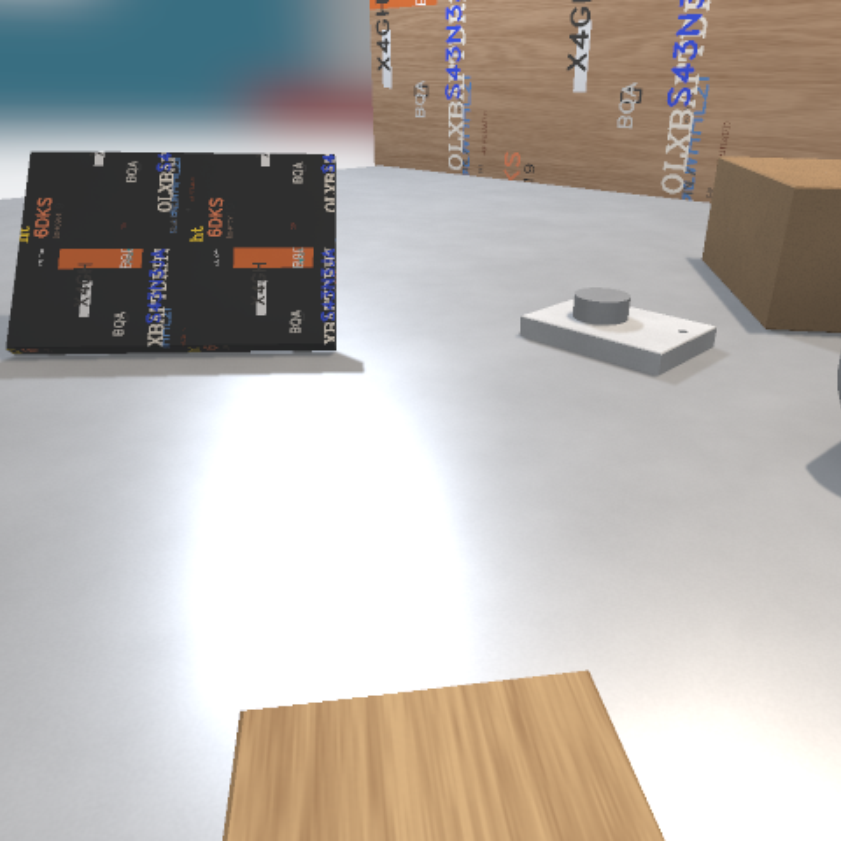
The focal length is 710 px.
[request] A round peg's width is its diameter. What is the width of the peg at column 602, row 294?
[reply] 2.5cm
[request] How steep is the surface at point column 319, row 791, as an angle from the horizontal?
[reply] 0 deg
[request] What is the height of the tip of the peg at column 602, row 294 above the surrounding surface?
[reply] 1.0cm
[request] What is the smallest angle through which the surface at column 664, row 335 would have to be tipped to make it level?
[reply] 0 deg
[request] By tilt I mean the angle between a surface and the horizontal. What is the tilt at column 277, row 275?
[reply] 50 deg
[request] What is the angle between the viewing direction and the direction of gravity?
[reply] 65 deg
